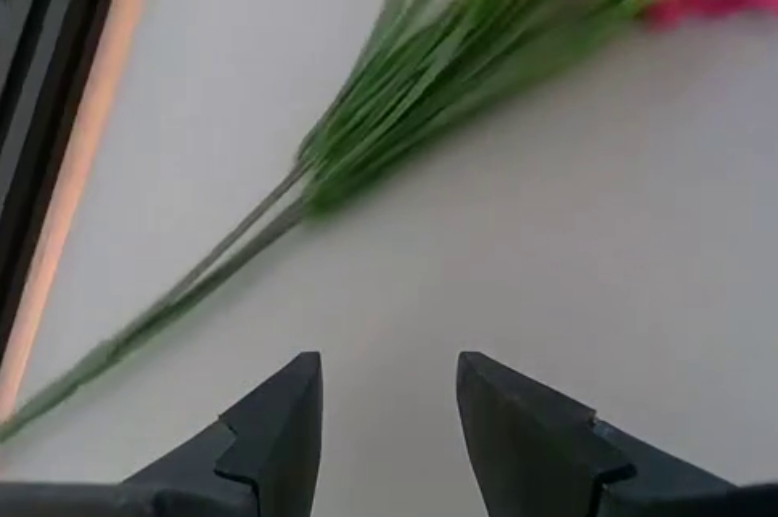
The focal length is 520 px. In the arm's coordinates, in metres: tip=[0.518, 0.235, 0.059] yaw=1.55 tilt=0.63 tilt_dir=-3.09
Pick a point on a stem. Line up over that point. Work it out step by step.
Stem: at (103, 358)
Where the gripper would land: (388, 401)
Offset right in the image ≈ -0.085 m
Offset up in the image ≈ 0.013 m
Image right, in the arm's axes = (cos(yaw), sin(yaw)) = (cos(1.55), sin(1.55)) = (0.021, 1.000)
Image up, in the arm's axes = (-sin(yaw), cos(yaw)) = (-1.000, 0.021)
Move = offset right · image right + offset up · image up = -0.085 · (0.021, 1.000) + 0.013 · (-1.000, 0.021) = (-0.015, -0.085) m
New position = tip + move = (0.518, 0.235) + (-0.015, -0.085) = (0.503, 0.150) m
Distance to move = √((-0.015)² + (-0.085)²) = 0.086 m
Already lined up (within 0.02 m)? 0.086 ≥ 0.02, so no
